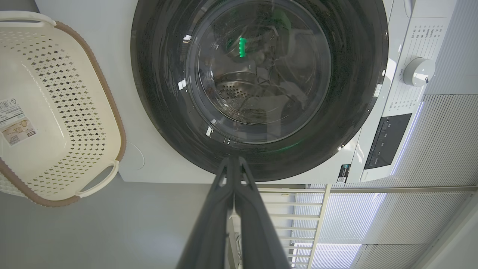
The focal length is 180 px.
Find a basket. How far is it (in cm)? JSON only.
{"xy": [52, 108], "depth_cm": 36.9}
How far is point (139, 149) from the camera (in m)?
0.471
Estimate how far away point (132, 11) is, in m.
0.308
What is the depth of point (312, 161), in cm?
38.5
